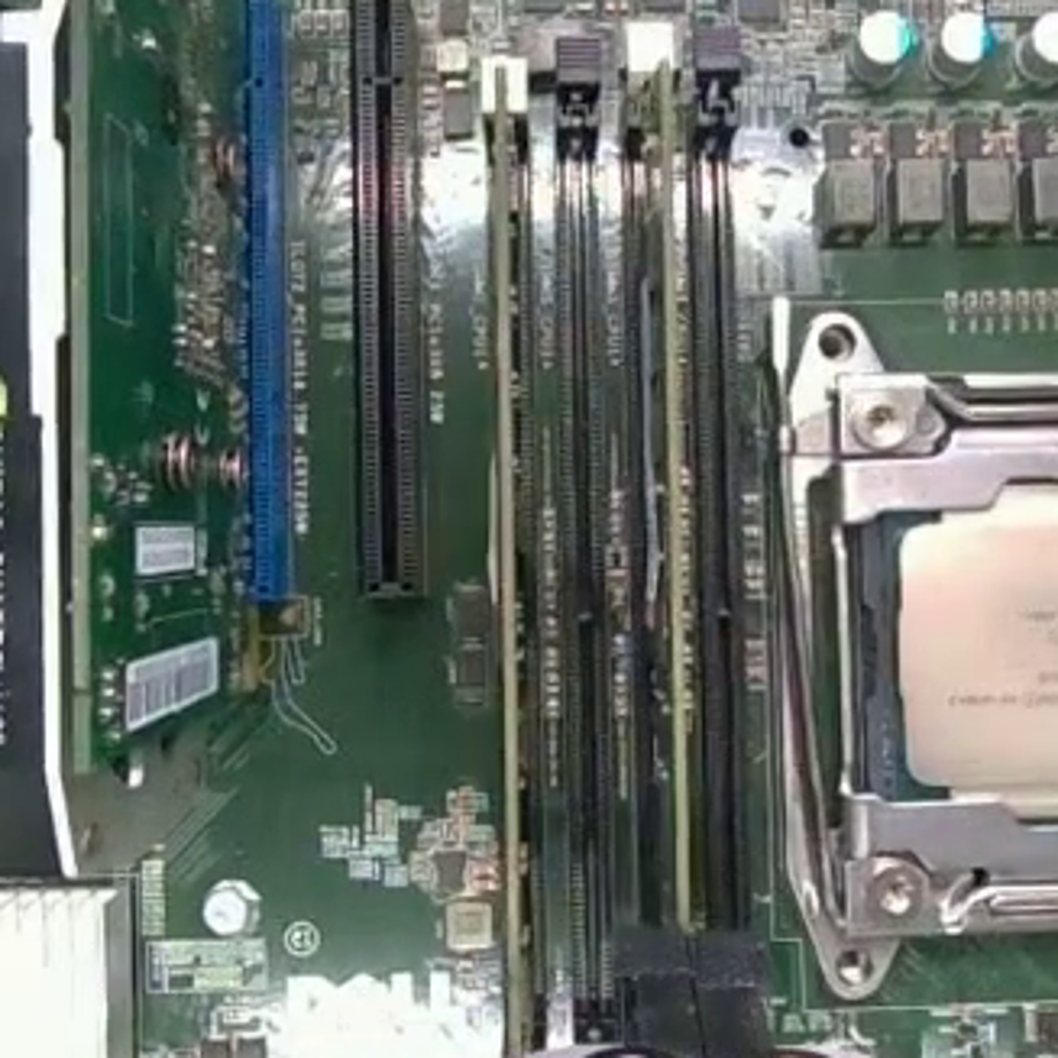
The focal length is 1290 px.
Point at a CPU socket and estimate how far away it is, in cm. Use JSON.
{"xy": [1040, 732], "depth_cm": 18.9}
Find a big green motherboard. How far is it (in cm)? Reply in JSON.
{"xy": [464, 354], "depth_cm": 19.5}
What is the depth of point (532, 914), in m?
0.190
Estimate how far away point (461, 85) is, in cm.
19.7
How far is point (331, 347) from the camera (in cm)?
19.5
